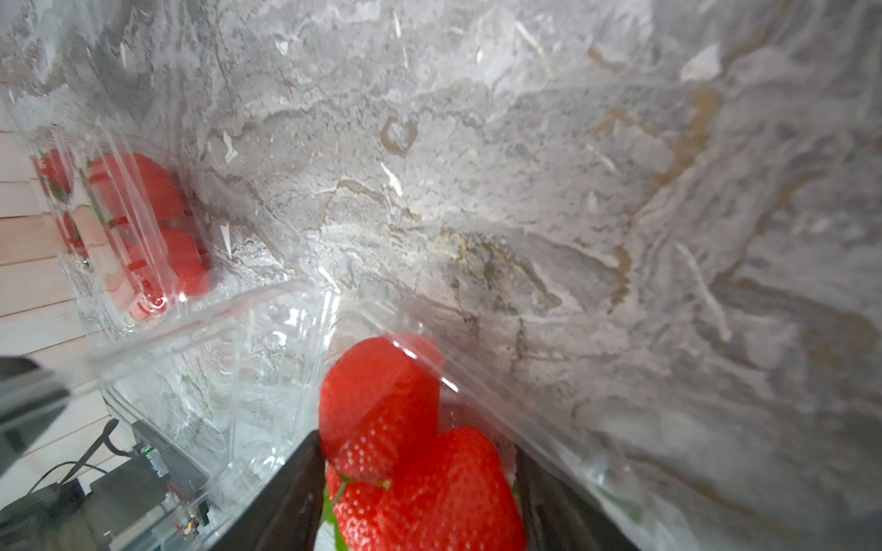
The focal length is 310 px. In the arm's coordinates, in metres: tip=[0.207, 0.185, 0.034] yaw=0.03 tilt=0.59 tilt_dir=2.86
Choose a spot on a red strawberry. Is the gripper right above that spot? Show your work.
Red strawberry: pixel (448, 506)
Going straight down, the gripper lands at: (425, 447)
Error right in the picture ≈ 0.015 m
Error up in the picture ≈ 0.000 m
Picture right, in the arm's axes = (cos(yaw), sin(yaw)) = (cos(0.03), sin(0.03)) = (1.000, 0.030)
Picture up, in the arm's axes = (-sin(yaw), cos(yaw)) = (-0.030, 1.000)
Move = error right * picture right + error up * picture up = 0.015 * (1.000, 0.030) + 0.000 * (-0.030, 1.000) = (0.015, 0.000) m
Target = tip + move = (0.207, 0.185) + (0.015, 0.000) = (0.222, 0.185) m
Distance to move = sqrt(0.015^2 + 0.000^2) = 0.015 m
Lined up (within 0.02 m)? 0.015 < 0.02, so yes
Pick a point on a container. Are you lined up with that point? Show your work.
Container: pixel (216, 379)
Going straight down, the gripper lands at: (425, 447)
Error right in the picture ≈ -0.208 m
Error up in the picture ≈ -0.070 m, ignoring height (the point only appears above the landing spot because of the viewpoint)
Picture right, in the arm's axes = (cos(yaw), sin(yaw)) = (cos(0.03), sin(0.03)) = (1.000, 0.030)
Picture up, in the arm's axes = (-sin(yaw), cos(yaw)) = (-0.030, 1.000)
Move = error right * picture right + error up * picture up = -0.208 * (1.000, 0.030) + (-0.070) * (-0.030, 1.000) = (-0.206, -0.076) m
Target = tip + move = (0.207, 0.185) + (-0.206, -0.076) = (0.001, 0.109) m
Distance to move = sqrt((-0.206)^2 + (-0.076)^2) = 0.220 m
Lined up (within 0.02 m)? 0.220 >= 0.02, so no
